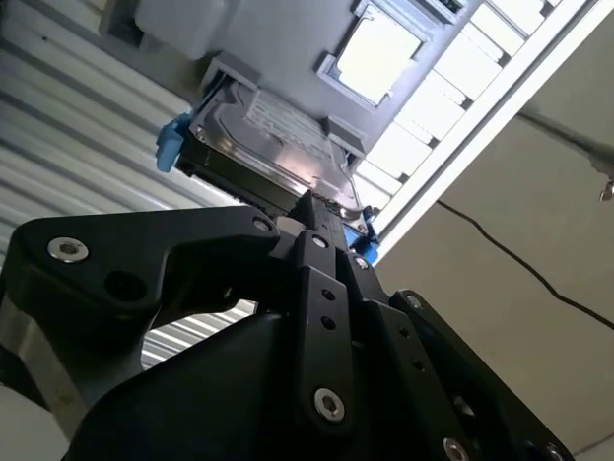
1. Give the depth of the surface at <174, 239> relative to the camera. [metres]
Roughly 0.088m from the viewpoint.
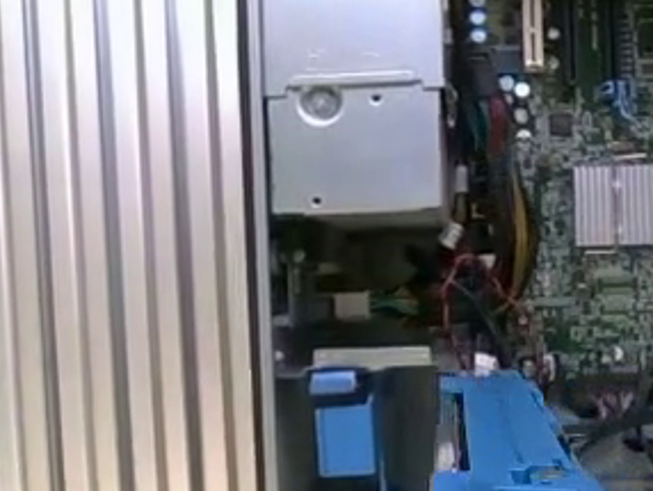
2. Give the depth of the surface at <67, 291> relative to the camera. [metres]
Roughly 0.530m from the viewpoint.
